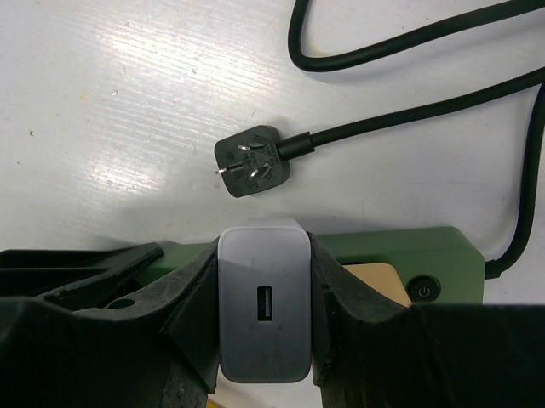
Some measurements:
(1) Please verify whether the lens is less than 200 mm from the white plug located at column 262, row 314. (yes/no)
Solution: yes
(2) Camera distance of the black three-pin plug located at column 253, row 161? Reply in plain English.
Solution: The black three-pin plug located at column 253, row 161 appears at a camera distance of 181 mm.
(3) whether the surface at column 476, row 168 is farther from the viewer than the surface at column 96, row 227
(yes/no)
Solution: no
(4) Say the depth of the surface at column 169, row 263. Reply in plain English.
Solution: The camera sees the surface at column 169, row 263 at a depth of 193 mm.
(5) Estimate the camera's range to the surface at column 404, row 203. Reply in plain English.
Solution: From where the picture was taken, the surface at column 404, row 203 is about 196 mm away.
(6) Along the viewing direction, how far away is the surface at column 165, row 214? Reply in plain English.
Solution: The photo places the surface at column 165, row 214 at a depth of 213 mm.
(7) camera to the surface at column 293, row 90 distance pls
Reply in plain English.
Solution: From where the picture was taken, the surface at column 293, row 90 is about 188 mm away.
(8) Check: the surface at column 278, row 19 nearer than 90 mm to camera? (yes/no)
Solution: no
